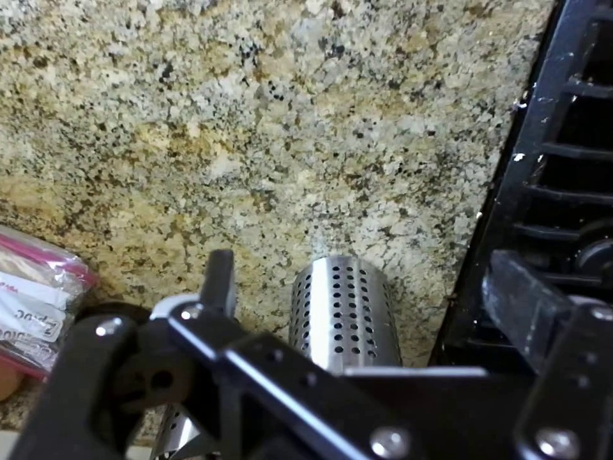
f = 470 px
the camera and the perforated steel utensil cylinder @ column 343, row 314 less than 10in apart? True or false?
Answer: False.
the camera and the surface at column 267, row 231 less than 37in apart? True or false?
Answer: True.
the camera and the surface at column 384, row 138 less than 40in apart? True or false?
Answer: True.
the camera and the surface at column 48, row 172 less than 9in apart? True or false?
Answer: False.
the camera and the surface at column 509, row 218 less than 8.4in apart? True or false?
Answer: False.
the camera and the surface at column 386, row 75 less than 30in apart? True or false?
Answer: True.
